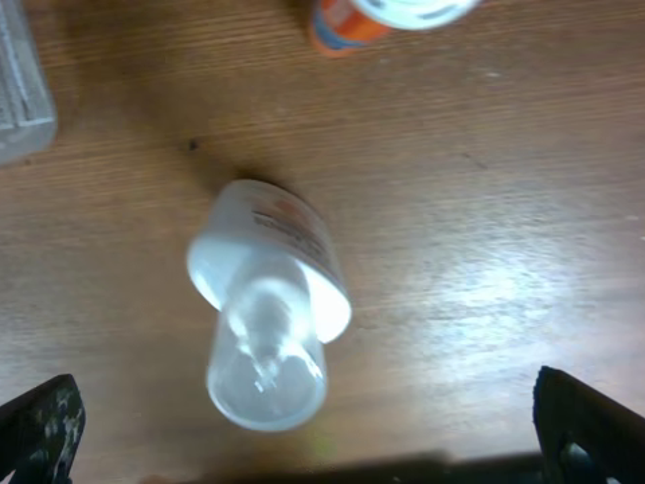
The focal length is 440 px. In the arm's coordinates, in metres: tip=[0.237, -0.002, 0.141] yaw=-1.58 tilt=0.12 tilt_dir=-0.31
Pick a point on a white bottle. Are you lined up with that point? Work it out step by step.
White bottle: pixel (262, 264)
Where the gripper would land: (287, 356)
Error right in the image ≈ -0.007 m
Error up in the image ≈ 0.014 m
Image right, in the arm's axes = (cos(yaw), sin(yaw)) = (cos(-1.58), sin(-1.58)) = (-0.009, -1.000)
Image up, in the arm's axes = (-sin(yaw), cos(yaw)) = (1.000, -0.009)
Move = error right × image right + error up × image up = -0.007 × (-0.009, -1.000) + 0.014 × (1.000, -0.009) = (0.014, 0.007) m
New position = tip + move = (0.237, -0.002) + (0.014, 0.007) = (0.251, 0.005) m
Distance to move = √(0.014² + 0.007²) = 0.016 m
Lined up (within 0.02 m)? 0.016 < 0.02, so yes
